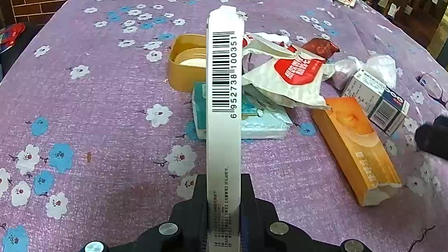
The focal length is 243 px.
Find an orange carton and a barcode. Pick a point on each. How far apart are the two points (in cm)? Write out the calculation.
Orange carton: pixel (359, 148), depth ≈ 17.6 cm
Barcode: pixel (224, 108), depth ≈ 9.4 cm
Offset across the image ≈ 11.5 cm
Depth offset = 17.6 − 9.4 = 8.2 cm
Distance = √(offset across the image² + depth offset²) = √(11.5² + 8.2²) = 14.1 cm
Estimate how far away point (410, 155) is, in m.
0.209
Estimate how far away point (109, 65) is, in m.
0.239
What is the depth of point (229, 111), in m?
0.094
